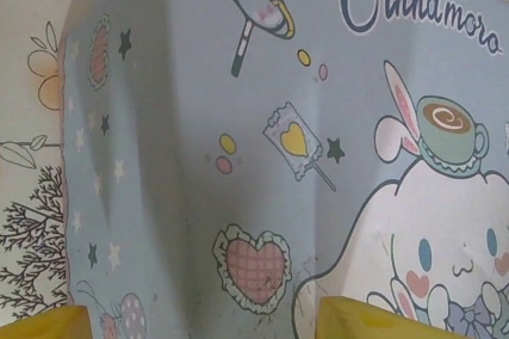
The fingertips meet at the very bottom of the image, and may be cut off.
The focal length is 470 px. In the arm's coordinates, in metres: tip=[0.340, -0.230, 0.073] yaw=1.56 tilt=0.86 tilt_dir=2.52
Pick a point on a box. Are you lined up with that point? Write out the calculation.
Box: at (202, 167)
Spot straight below the gripper: (202, 326)
Offset right in the image ≈ -0.008 m
Offset up in the image ≈ 0.029 m
Image right, in the arm's axes = (cos(yaw), sin(yaw)) = (cos(1.56), sin(1.56)) = (0.011, 1.000)
Image up, in the arm's axes = (-sin(yaw), cos(yaw)) = (-1.000, 0.011)
Move = offset right · image right + offset up · image up = -0.008 · (0.011, 1.000) + 0.029 · (-1.000, 0.011) = (-0.029, -0.008) m
Target = tip + move = (0.340, -0.230) + (-0.029, -0.008) = (0.311, -0.238) m
Length of the move = √((-0.029)² + (-0.008)²) = 0.030 m
Lined up (within 0.02 m)? 0.030 ≥ 0.02, so no
